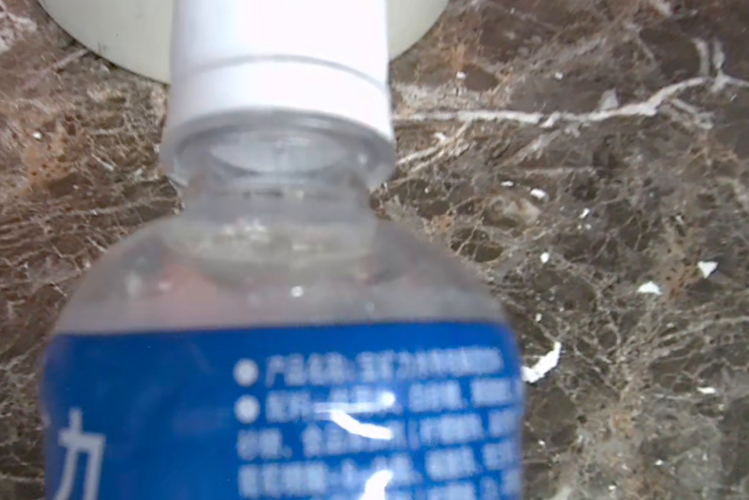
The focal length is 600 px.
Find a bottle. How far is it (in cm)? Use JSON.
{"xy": [281, 375], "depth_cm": 5.4}
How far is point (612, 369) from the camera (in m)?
0.217
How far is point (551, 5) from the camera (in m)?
0.294
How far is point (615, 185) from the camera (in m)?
0.251
